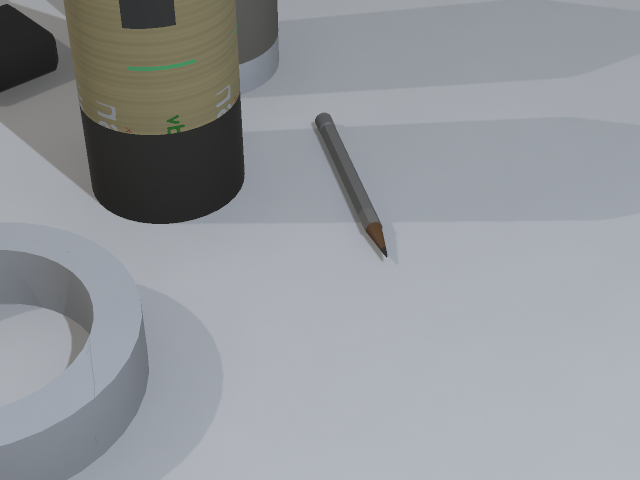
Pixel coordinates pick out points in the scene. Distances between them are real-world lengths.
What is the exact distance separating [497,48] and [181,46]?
19.5 cm

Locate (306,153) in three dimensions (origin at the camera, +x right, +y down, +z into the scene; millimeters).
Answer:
(-5, -35, 496)

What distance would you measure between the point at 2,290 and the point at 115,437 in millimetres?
79

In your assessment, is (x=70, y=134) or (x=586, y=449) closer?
(x=586, y=449)

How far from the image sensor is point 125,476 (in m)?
0.36

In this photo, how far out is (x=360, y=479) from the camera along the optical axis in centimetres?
36.3

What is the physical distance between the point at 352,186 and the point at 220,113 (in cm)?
5.9

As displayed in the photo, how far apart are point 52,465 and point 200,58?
149 mm

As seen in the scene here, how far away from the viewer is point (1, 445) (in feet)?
1.12

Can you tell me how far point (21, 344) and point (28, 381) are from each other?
0.02 meters

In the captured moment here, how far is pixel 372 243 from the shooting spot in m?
0.45

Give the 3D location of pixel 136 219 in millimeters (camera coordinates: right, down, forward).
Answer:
(-69, -8, 460)

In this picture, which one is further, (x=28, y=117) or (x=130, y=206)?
(x=28, y=117)

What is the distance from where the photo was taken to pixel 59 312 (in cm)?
42.1

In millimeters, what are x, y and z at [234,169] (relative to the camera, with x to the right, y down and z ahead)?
(-32, -27, 466)

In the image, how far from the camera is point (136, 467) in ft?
1.20

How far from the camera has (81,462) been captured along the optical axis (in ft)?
1.19

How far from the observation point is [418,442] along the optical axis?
0.37 metres

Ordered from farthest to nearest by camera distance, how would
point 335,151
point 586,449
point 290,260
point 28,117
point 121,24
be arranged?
point 28,117
point 335,151
point 290,260
point 121,24
point 586,449

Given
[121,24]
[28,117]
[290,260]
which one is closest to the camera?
[121,24]

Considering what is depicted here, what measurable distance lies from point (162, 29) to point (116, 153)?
5.6 cm

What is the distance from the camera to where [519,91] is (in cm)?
53.1

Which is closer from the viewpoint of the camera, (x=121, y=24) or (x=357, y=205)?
(x=121, y=24)
